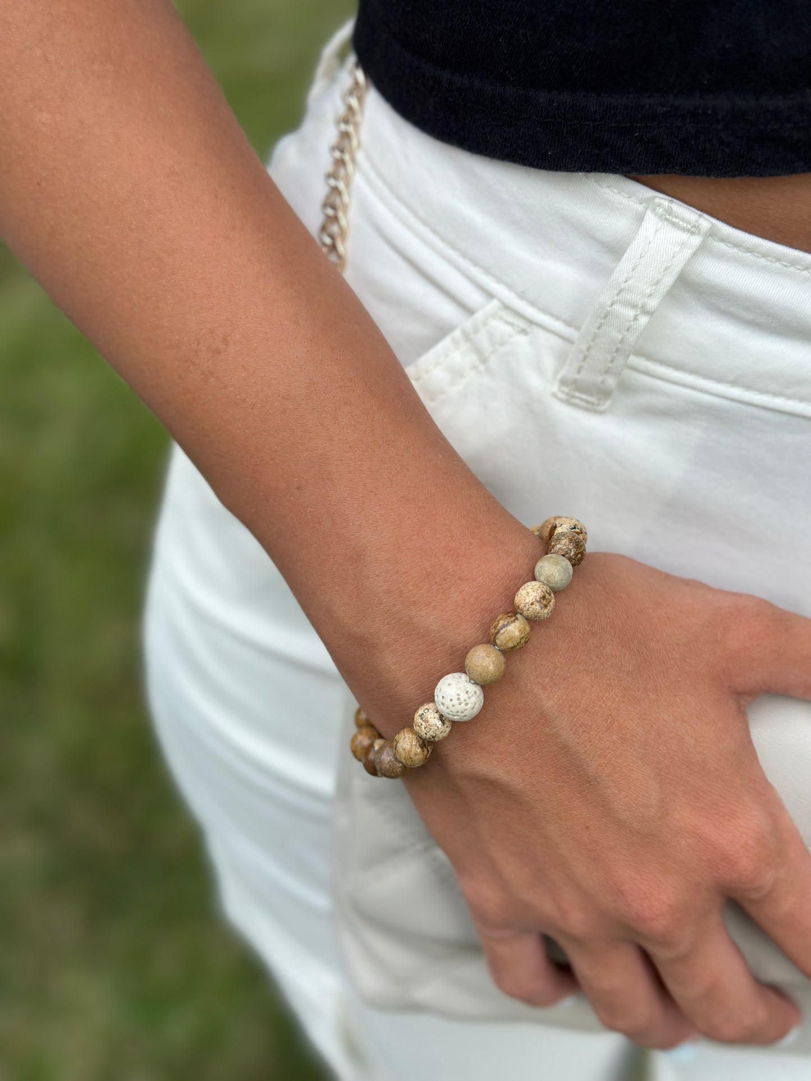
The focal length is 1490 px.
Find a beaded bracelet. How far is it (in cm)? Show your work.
Location: (478, 661)
Endpoints: (376, 775), (584, 527)
Size in the image = √((584 - 376)² + (775 - 527)²) = 324 px
Physical size ≈ 7.5 cm
Depth = focal length · physical size / size in the image = 1490 · 7.5 / 324 = 34.5 cm
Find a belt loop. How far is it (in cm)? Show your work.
Location: (629, 303)
Endpoints: (571, 402), (683, 206)
Size in the image = √((683 - 571)² + (402 - 206)²) = 226 px
Physical size ≈ 5.3 cm
Depth = focal length · physical size / size in the image = 1490 · 5.3 / 226 = 34.9 cm
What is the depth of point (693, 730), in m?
0.35
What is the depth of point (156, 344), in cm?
34.6
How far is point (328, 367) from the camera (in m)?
0.34
